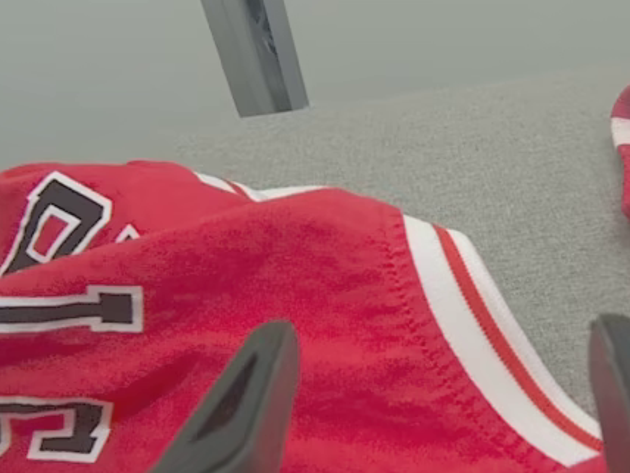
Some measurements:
**Question:** Work out which of pixel (565, 52) and the cloth located at (80, 453) is closer to the camera. Reply in plain English.
**Answer:** For pixel (565, 52) versus the cloth located at (80, 453), closer to the camera is the cloth located at (80, 453).

**Question:** How far back from the lens is pixel (576, 105), in centimetres? Reply in plain English.
**Answer:** In camera coordinates, pixel (576, 105) has a depth of 34.9 cm.

**Question:** I'd like to know the distance between pixel (392, 102) and the cloth located at (80, 453). (in centimetres) Reply in plain English.
**Answer:** distance from pixel (392, 102) to the cloth located at (80, 453) is roughly 28.2 cm

**Question:** Next, the distance between pixel (455, 405) and pixel (565, 52). (in centimetres) Reply in plain English.
**Answer:** The real-world distance between pixel (455, 405) and pixel (565, 52) is approximately 58.8 cm.

**Question:** Which is closer to the camera if you compare pixel (455, 405) and pixel (392, 102)? Reply in plain English.
**Answer:** Of the two, pixel (455, 405) and pixel (392, 102), the one nearest the camera is pixel (455, 405).

